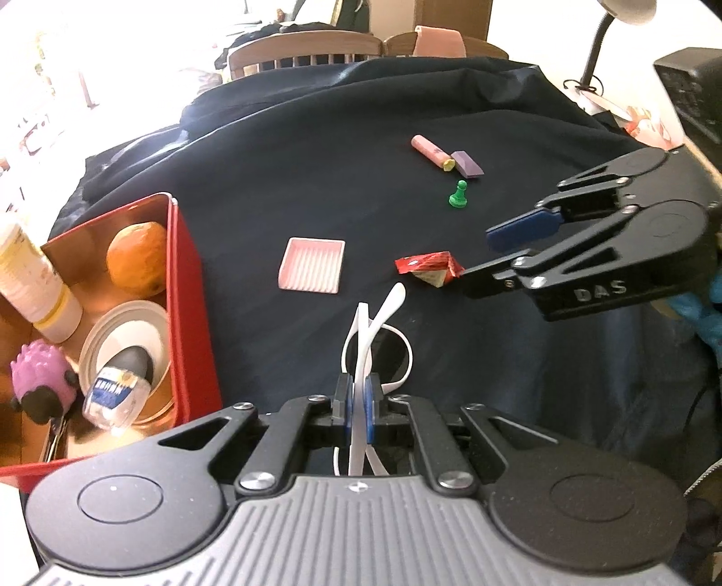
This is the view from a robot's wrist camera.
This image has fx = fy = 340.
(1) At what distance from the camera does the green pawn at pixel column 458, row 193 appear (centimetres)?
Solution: 29.0 cm
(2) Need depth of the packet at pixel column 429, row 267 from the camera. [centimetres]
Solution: 22.6 cm
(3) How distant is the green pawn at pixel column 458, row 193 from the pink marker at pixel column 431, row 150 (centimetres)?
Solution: 7.8 cm
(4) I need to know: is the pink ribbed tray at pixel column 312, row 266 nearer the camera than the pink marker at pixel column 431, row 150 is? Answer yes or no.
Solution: yes
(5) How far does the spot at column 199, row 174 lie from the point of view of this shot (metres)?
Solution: 0.294 m
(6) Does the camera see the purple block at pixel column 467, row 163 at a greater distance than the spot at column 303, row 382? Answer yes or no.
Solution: yes
